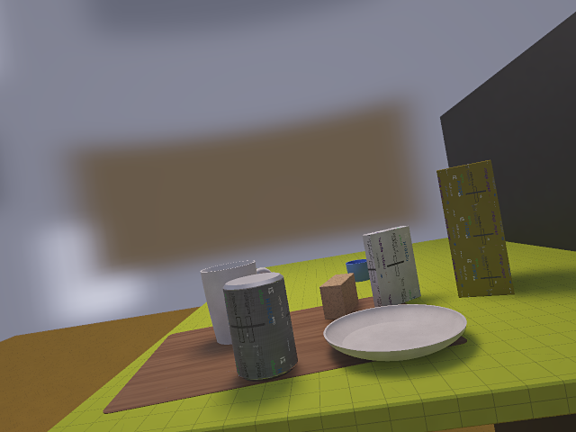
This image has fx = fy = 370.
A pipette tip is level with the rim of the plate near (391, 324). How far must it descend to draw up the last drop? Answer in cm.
1.8 cm
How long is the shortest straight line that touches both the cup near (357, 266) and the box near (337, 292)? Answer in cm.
18.1 cm
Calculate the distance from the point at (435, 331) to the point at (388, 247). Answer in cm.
18.5 cm
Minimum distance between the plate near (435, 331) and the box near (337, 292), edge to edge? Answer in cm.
5.1 cm
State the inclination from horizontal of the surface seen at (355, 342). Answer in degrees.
0°
